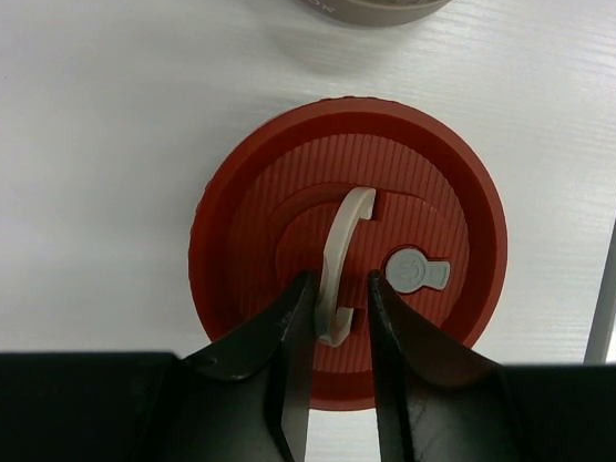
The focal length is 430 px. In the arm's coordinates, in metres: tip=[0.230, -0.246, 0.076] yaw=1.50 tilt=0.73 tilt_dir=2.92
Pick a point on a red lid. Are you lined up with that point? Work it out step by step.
Red lid: at (267, 208)
Spot straight below the gripper: (338, 281)
Error right in the picture ≈ -0.024 m
Error up in the picture ≈ 0.024 m
Picture right, in the arm's axes = (cos(yaw), sin(yaw)) = (cos(1.50), sin(1.50)) = (0.071, 0.997)
Picture up, in the arm's axes = (-sin(yaw), cos(yaw)) = (-0.997, 0.071)
Move = error right × picture right + error up × picture up = -0.024 × (0.071, 0.997) + 0.024 × (-0.997, 0.071) = (-0.026, -0.022) m
Goal = tip + move = (0.230, -0.246) + (-0.026, -0.022) = (0.204, -0.268) m
Distance to move = √((-0.026)² + (-0.022)²) = 0.034 m
Lined up (within 0.02 m)? 0.034 ≥ 0.02, so no
